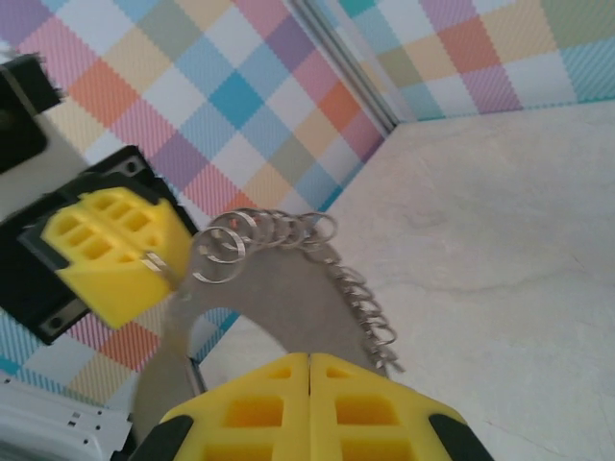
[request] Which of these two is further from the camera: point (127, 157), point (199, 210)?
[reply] Point (199, 210).
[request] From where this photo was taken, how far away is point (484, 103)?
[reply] About 68.7 centimetres.
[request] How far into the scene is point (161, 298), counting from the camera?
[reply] About 14.7 centimetres.
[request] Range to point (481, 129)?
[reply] About 65.7 centimetres.
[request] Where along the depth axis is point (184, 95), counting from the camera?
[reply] About 73.6 centimetres.
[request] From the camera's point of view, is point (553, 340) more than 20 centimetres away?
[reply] Yes.
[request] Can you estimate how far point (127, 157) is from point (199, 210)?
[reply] About 58.5 centimetres.
